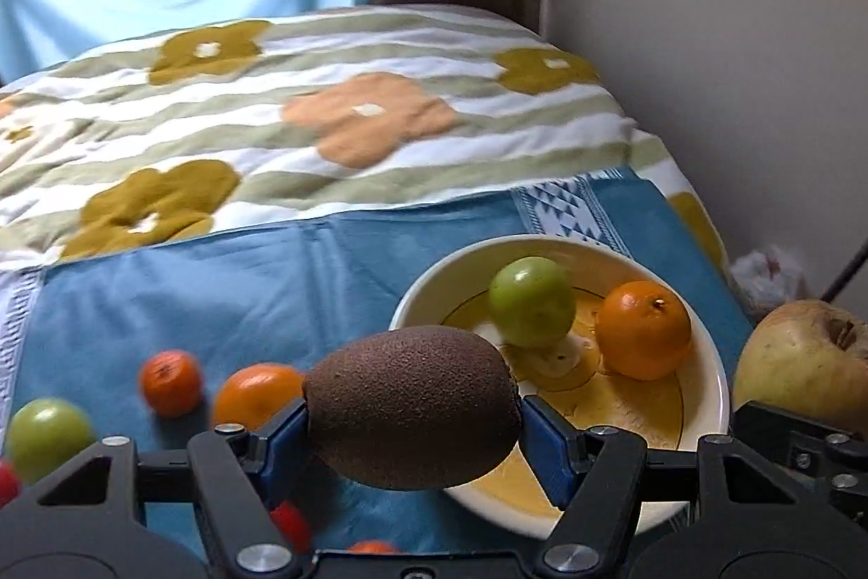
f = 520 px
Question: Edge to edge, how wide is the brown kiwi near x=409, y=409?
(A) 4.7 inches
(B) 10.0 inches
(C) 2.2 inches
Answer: C

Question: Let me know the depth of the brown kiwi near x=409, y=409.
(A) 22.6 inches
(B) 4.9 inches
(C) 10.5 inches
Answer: B

